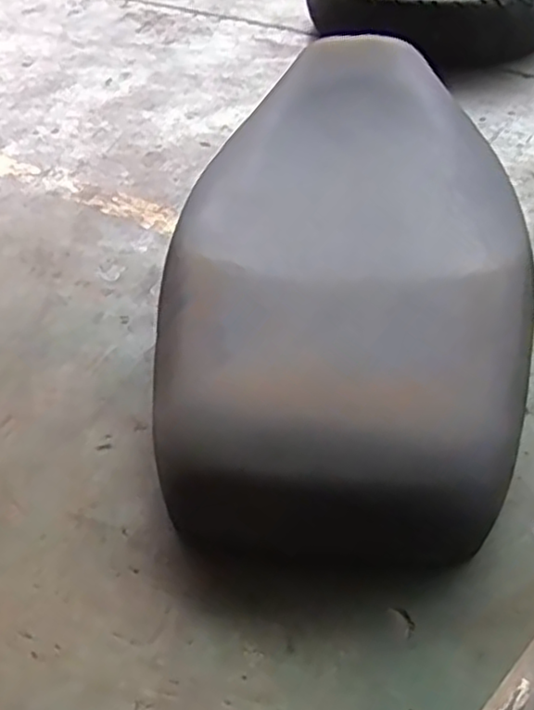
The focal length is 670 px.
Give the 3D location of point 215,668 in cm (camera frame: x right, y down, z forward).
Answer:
(-3.3, 20.3, 42.4)

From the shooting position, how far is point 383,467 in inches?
17.67

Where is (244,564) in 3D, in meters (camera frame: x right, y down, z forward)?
(-0.016, 0.149, 0.468)

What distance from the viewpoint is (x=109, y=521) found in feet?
1.65

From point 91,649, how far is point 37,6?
1310 millimetres

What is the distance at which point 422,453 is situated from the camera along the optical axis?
0.45 m

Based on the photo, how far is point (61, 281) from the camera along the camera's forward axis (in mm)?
714

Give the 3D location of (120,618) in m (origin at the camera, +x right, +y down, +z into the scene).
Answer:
(-0.099, 0.180, 0.452)

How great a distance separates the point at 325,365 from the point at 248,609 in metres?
0.18

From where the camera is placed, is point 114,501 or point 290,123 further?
point 290,123

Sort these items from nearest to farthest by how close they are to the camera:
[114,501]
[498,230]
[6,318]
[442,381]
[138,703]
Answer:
[138,703] → [442,381] → [114,501] → [498,230] → [6,318]

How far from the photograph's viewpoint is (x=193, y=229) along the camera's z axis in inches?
25.07

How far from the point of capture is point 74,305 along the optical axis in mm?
692

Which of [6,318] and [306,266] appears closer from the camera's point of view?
[306,266]

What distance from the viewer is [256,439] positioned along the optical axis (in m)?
0.47

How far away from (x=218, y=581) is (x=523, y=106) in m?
0.81

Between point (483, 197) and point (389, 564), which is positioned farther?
point (483, 197)

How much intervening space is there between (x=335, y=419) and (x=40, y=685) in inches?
10.15

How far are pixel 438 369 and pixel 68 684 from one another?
12.76 inches

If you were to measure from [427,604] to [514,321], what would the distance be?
227 millimetres

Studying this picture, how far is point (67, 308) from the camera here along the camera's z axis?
0.69m

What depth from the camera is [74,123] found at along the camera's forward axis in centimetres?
98.3

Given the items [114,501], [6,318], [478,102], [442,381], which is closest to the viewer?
[442,381]
